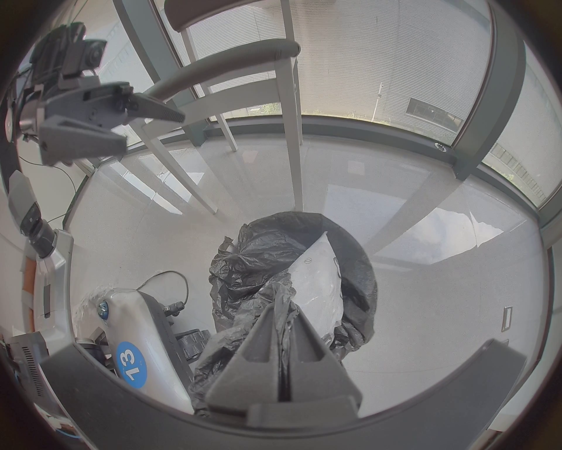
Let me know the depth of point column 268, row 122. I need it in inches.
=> 27.4 in
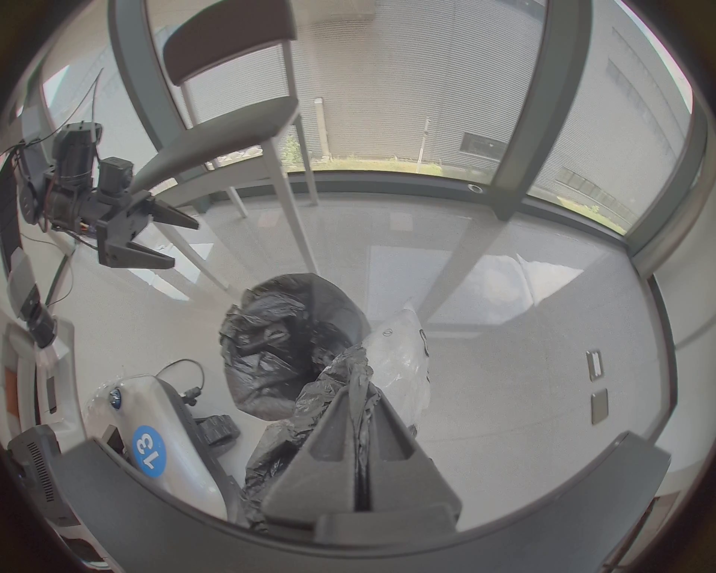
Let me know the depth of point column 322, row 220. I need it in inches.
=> 29.1 in
